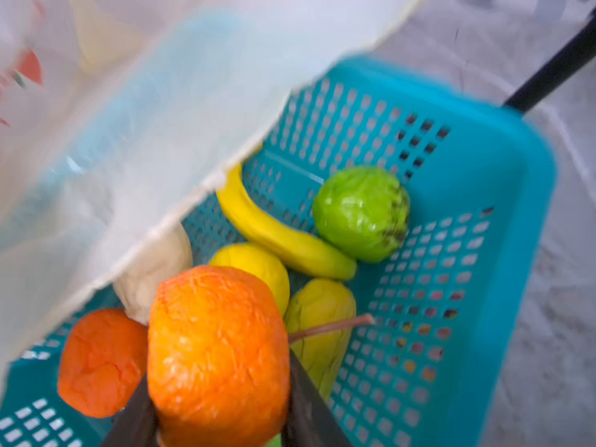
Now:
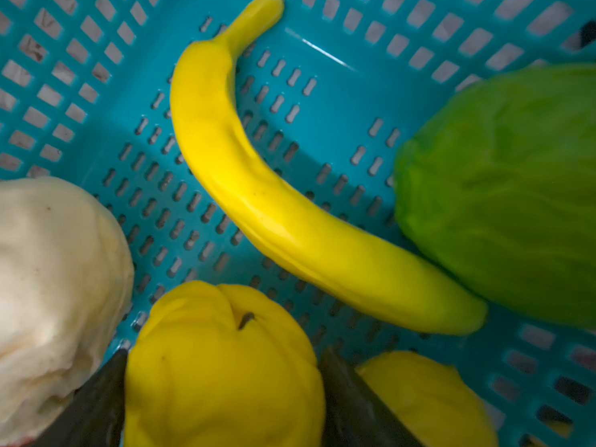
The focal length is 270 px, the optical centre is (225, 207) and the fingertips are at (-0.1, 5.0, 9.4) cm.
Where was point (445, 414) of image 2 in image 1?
[332, 295]
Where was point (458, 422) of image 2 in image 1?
[338, 298]
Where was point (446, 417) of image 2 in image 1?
[333, 296]
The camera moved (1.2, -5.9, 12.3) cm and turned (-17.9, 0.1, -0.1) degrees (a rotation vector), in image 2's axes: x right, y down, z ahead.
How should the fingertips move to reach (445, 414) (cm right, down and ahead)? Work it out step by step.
In image 1: (332, 295)
Lens distortion: small
Without the rotation = (332, 295) rotated by (17.9, -0.1, 0.1) degrees = (326, 208)
Parallax in y = 208 - 414 = -206 px
Pixels from centre = 208 - 207 = 1 px
Depth = (focal length · move down - pixels from centre · move ahead) / parallax = (270 · (-5.9) - 1 · 12.3) / (-206) = (-1593 - 12.3) / (-206) = -1605.3 / (-206) = 7.8 cm
Right of the camera ≈ 6.4 cm
Down from the camera ≈ 5.6 cm
From the fingertips = (right, down, depth) - fingertips = (6.4, 5.6, 7.8) - (-0.1, 5.0, 9.4) = (6.5, 0.6, -1.6) cm
Between the fingers? no
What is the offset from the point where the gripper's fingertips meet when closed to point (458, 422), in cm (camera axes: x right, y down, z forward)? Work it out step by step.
In image 1: (338, 298)
Lens distortion: small
Without the rotation = (338, 298) rotated by (17.9, -0.1, 0.1) degrees = (331, 211)
Parallax in y = 211 - 422 = -211 px
Pixels from centre = 211 - 207 = 4 px
Depth = (focal length · move down - pixels from centre · move ahead) / parallax = (270 · (-5.9) - 4 · 12.3) / (-211) = (-1593 - 49.2) / (-211) = -1642.2 / (-211) = 7.8 cm
Right of the camera ≈ 6.7 cm
Down from the camera ≈ 5.8 cm
From the fingertips = (right, down, depth) - fingertips = (6.7, 5.8, 7.8) - (-0.1, 5.0, 9.4) = (6.8, 0.8, -1.6) cm
Between the fingers? no
